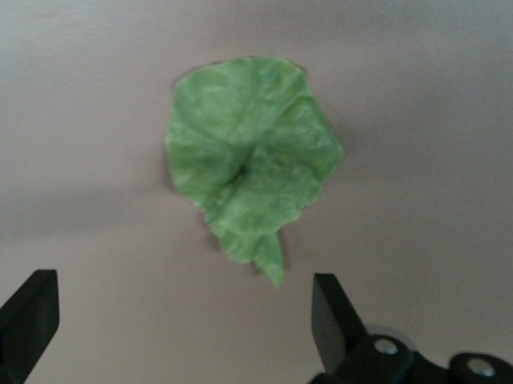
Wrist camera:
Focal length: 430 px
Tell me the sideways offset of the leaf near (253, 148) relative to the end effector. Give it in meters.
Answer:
Right: 0.035 m.
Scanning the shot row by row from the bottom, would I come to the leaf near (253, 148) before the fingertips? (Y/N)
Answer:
N.
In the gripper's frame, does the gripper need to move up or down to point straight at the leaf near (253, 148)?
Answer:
Up.
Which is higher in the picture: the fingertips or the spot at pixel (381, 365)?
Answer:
The fingertips.
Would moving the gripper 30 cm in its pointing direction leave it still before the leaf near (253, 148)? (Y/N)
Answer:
N.
